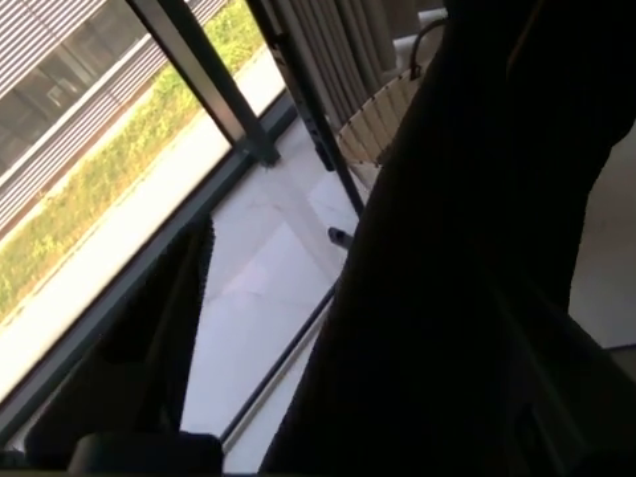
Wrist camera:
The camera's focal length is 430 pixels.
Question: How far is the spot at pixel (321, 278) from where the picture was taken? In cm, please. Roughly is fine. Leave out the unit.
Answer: 102

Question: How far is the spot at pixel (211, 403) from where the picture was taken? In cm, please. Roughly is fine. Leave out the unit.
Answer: 95

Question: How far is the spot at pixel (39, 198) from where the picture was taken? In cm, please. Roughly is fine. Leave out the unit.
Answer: 273

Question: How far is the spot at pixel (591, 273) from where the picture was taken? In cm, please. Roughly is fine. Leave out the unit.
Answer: 95

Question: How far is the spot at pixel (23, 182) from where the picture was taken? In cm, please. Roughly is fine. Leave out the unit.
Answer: 267

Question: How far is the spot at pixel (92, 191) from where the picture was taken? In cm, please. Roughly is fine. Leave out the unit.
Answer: 289

